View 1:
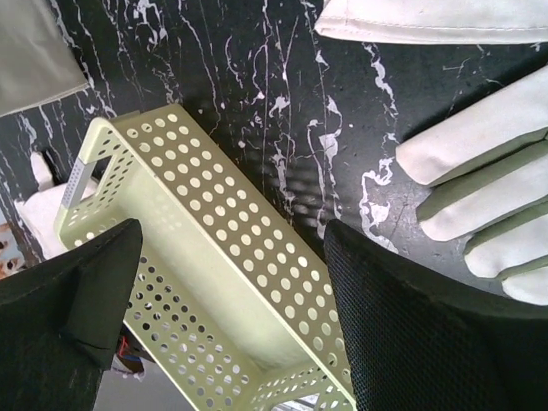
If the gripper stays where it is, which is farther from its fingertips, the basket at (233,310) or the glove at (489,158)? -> The basket
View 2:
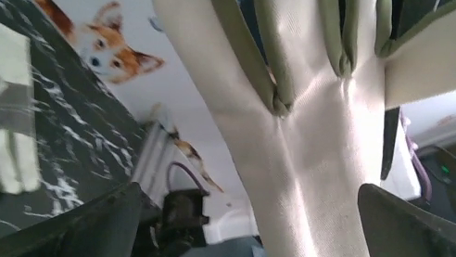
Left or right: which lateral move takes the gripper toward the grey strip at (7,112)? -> Left
